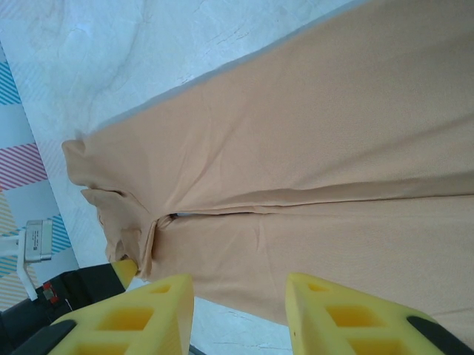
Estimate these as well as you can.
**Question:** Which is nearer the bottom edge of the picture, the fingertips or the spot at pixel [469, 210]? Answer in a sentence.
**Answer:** The fingertips are nearer the bottom of the picture than the spot at pixel [469, 210].

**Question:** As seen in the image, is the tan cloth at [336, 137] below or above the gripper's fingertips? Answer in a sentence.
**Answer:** In the image, the tan cloth at [336, 137] is above the gripper's fingertips.

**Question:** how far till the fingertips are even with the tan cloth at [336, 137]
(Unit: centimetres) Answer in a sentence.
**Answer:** Moving straight along its axis, the tool tip reaches the level of the tan cloth at [336, 137] after 10.2 centimetres.

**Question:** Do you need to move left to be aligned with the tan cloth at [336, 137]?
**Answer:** No.

